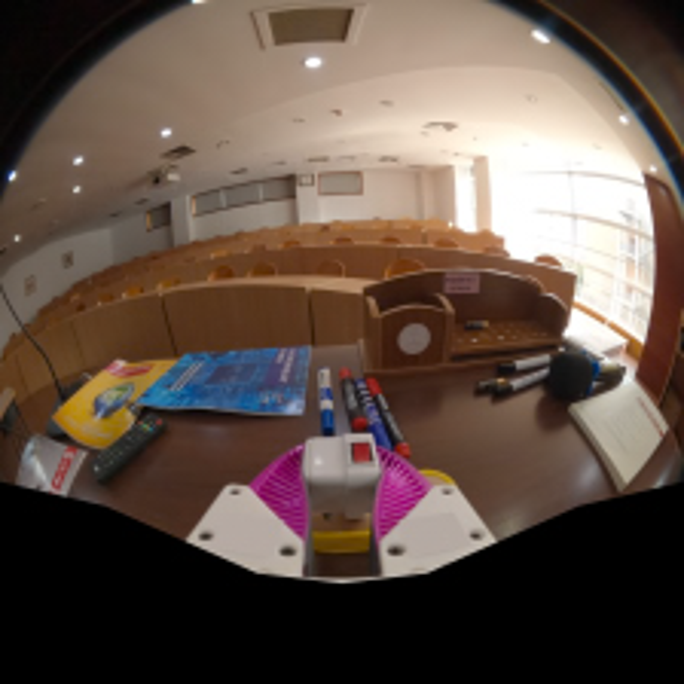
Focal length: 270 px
What's the depth of point (325, 157) in this frame? Round it. Don't use digits. Answer: Fourteen feet.
What's the distance from my viewpoint to point (157, 193)? Round it. Don't use digits. Answer: Fourteen feet.
Determine whether point (206, 273) is positioned at a distance of less than 20 feet from the camera. Answer: Yes.
Camera-to-point (215, 212) range? Round it. Don't use digits. Answer: Twenty feet.
If I drew a straight line from point (325, 157) to point (215, 212), how long would it be? Round it. Don't use digits. Answer: Twelve feet.
At what distance from the camera does point (490, 172) appear? Round it. Don't use digits. Answer: Thirteen feet.
Guess how far point (386, 212) is from the lens. Round it. Don't use digits. Answer: Twenty-two feet.
